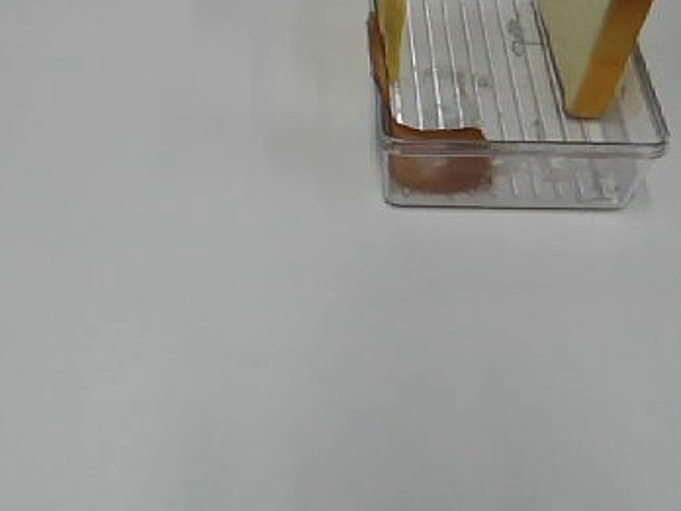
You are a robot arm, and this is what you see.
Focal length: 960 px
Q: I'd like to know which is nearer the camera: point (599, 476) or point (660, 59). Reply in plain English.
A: In the comparison between point (599, 476) and point (660, 59), the closer to the camera is point (599, 476).
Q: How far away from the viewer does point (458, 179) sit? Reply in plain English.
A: From the viewpoint of this photo, point (458, 179) is 47.3 cm away.
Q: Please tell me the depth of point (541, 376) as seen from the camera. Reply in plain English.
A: Along the camera's viewing axis, point (541, 376) is 42.5 cm out.
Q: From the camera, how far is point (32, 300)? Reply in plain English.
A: Point (32, 300) lies at roughly 43.2 cm from the camera.
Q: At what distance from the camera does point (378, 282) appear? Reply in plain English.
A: The camera is separated from point (378, 282) by 45.1 cm.
